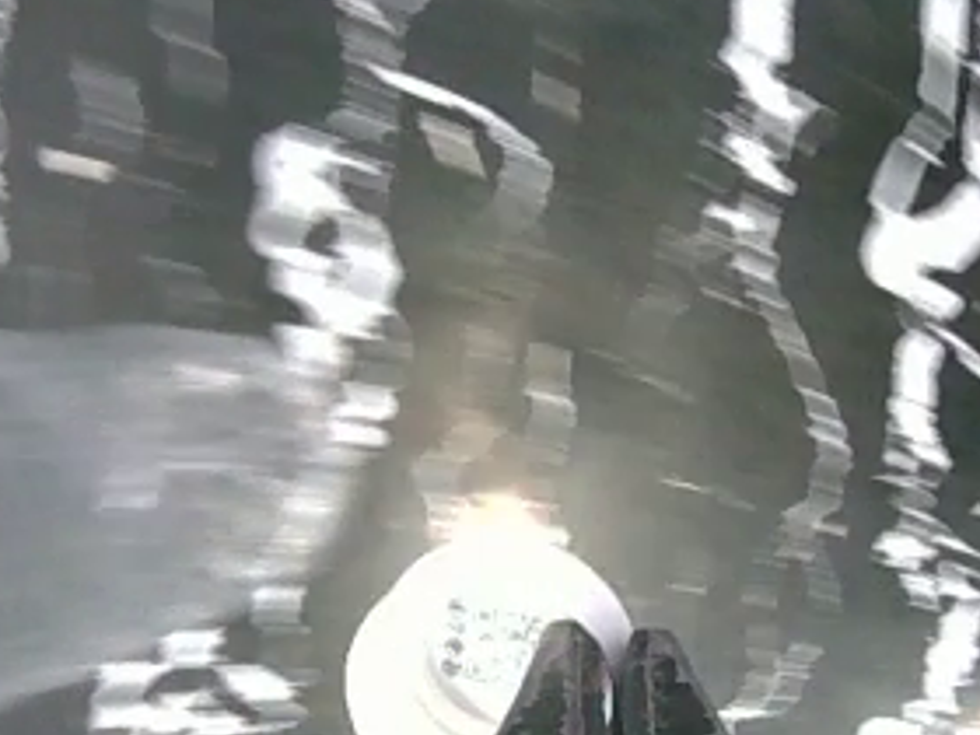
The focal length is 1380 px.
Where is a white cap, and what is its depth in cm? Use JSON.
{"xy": [446, 645], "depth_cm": 14.8}
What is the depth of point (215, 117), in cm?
30.2
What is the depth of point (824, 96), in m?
0.27
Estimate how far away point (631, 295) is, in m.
0.29
